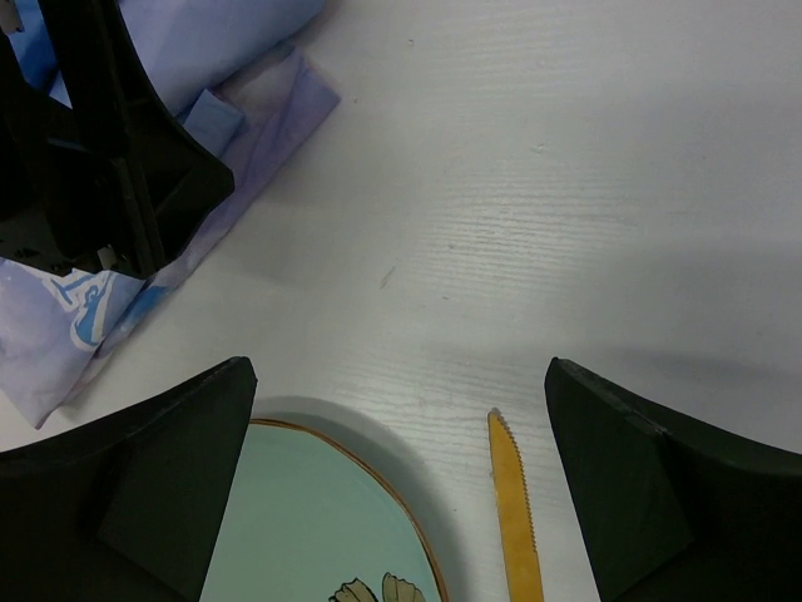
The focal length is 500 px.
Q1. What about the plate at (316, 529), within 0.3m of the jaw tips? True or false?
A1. True.

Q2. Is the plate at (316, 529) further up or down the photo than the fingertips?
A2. Down.

